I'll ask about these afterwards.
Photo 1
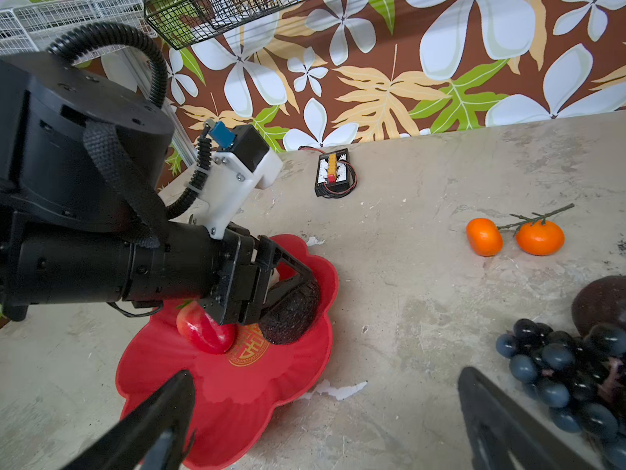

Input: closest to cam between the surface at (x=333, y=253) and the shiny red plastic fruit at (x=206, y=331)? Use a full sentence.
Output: Of the surface at (x=333, y=253) and the shiny red plastic fruit at (x=206, y=331), the one in front from the camera's view is the shiny red plastic fruit at (x=206, y=331).
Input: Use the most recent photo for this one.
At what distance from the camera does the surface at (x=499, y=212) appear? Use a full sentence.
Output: The surface at (x=499, y=212) has a depth from the camera of 0.354 m.
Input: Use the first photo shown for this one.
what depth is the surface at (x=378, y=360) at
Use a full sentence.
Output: The distance between the lens and the surface at (x=378, y=360) is 0.267 m.
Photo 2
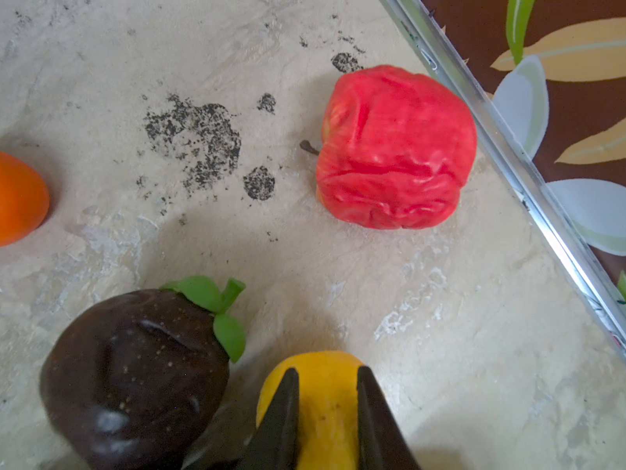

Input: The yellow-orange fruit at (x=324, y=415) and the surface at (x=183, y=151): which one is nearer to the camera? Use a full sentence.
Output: Of the yellow-orange fruit at (x=324, y=415) and the surface at (x=183, y=151), the lower depth value goes to the yellow-orange fruit at (x=324, y=415).
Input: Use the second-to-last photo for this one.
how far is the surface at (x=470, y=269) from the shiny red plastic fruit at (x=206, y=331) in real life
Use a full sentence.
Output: The distance separating the shiny red plastic fruit at (x=206, y=331) and the surface at (x=470, y=269) is roughly 0.320 m.
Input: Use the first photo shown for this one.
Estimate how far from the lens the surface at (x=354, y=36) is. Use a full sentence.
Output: The distance from the camera to the surface at (x=354, y=36) is 0.539 m.
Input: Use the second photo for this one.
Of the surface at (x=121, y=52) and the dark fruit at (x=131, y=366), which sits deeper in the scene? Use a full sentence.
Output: As for the surface at (x=121, y=52) and the dark fruit at (x=131, y=366), the farther away is the surface at (x=121, y=52).
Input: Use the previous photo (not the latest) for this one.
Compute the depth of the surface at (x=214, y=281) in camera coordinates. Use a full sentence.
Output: From the lens, the surface at (x=214, y=281) is about 0.212 m away.
